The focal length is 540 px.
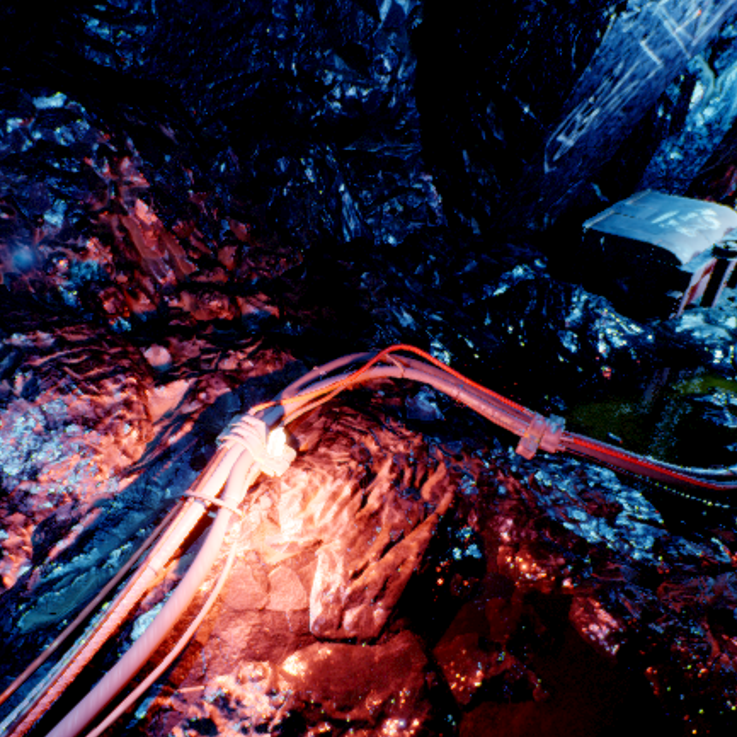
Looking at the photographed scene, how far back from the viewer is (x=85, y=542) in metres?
2.26

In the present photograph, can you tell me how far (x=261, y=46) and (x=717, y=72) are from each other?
480cm

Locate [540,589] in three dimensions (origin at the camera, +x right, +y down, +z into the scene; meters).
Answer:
(0.85, 1.12, 2.72)

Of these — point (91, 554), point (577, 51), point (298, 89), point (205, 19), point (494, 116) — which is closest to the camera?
point (91, 554)

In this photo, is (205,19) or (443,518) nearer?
(443,518)

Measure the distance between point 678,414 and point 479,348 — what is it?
1.51 m

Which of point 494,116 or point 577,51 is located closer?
point 577,51

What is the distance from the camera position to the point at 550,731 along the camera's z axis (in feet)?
6.82

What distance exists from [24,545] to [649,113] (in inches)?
272

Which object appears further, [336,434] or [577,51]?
[577,51]

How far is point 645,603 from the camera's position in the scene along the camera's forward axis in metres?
2.59

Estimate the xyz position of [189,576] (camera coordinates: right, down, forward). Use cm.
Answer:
(-73, 84, 207)

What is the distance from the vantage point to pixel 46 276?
306 centimetres

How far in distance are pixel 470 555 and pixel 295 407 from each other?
4.07 ft

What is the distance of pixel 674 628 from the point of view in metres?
2.50

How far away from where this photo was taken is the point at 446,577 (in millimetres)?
2675

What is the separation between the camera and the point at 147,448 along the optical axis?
2.75m

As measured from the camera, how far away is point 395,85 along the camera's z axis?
15.5ft

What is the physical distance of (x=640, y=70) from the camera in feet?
18.1

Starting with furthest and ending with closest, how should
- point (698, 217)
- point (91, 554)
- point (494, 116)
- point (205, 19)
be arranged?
1. point (698, 217)
2. point (494, 116)
3. point (205, 19)
4. point (91, 554)

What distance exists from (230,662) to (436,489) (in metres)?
1.45

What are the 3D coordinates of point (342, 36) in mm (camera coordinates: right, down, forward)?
(-210, -2302, 4109)

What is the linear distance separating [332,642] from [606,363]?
11.9 ft
